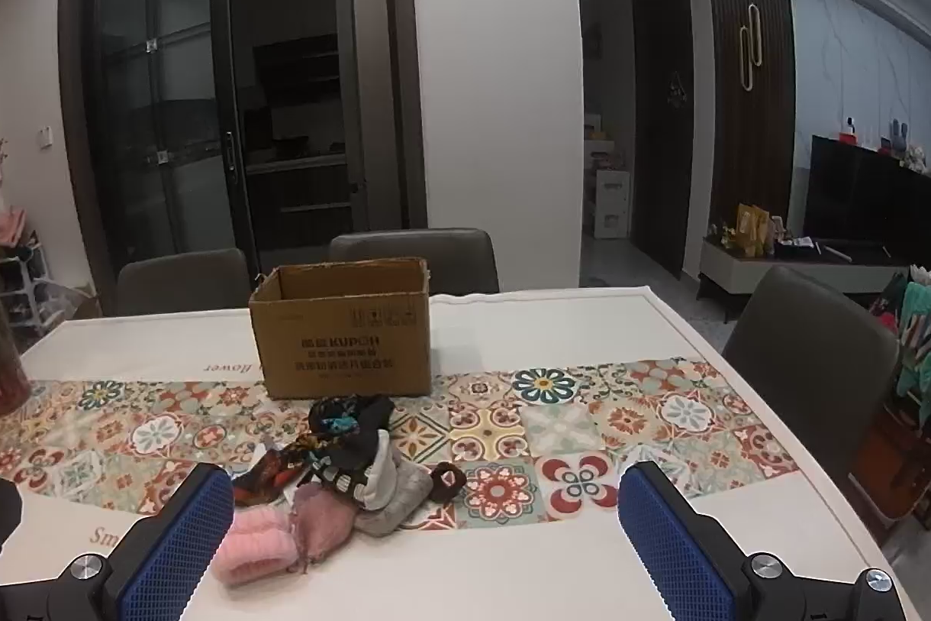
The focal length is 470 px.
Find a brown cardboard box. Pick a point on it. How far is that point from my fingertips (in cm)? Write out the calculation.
Where the fingertips would meet: at (429, 458), depth ≈ 12.9 cm
Brown cardboard box: at (348, 328), depth ≈ 58.8 cm
Forward = object depth - fingertip depth = 58.8 - 12.9 = 45.9 cm
Right of the fingertips ≈ -9.8 cm
Down from the fingertips ≈ -3.7 cm
Straight-line distance = √(forward² + right² + down²) = √(45.9² + (-9.8)² + (-3.7)²) = 47.1 cm
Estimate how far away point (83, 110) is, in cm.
151.2
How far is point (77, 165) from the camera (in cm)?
157.0
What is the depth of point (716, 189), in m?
2.320
